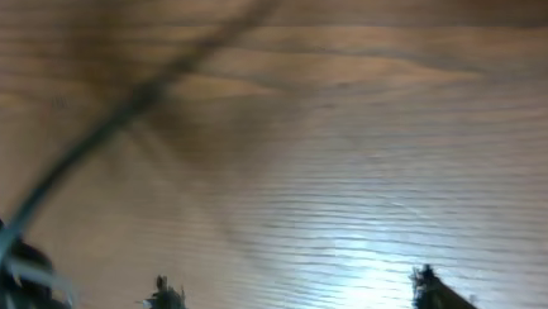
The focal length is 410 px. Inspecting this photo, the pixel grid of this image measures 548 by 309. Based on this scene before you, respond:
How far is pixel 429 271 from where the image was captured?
0.207m

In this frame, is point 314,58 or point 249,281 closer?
point 314,58

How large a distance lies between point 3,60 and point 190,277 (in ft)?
0.728

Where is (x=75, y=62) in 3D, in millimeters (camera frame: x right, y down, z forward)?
(-137, -63, 292)

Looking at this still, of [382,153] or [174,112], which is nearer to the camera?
[382,153]

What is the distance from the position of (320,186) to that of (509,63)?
0.109 metres

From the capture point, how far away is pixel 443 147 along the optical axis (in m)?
0.198

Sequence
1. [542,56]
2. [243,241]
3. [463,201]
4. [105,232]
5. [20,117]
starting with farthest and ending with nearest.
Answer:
1. [20,117]
2. [105,232]
3. [243,241]
4. [463,201]
5. [542,56]

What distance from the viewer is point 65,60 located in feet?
0.970

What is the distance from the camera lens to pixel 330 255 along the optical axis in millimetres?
229

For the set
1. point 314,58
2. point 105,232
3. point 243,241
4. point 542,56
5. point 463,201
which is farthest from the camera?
point 105,232

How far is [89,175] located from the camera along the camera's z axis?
11.82 inches

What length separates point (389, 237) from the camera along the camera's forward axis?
0.214 meters

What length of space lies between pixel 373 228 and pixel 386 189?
0.89 inches

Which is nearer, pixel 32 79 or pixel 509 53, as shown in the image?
pixel 509 53

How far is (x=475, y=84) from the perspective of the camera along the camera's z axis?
0.621ft

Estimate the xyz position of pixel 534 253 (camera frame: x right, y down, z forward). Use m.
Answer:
(0.123, 0.047, 0.186)

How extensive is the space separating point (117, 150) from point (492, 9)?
0.239 metres

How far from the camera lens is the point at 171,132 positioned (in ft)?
0.870

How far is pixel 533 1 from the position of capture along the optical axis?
0.577 feet

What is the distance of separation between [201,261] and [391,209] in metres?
0.129

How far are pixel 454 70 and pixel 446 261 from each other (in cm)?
9.5

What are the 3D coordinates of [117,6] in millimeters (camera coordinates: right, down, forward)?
(-101, -95, 271)
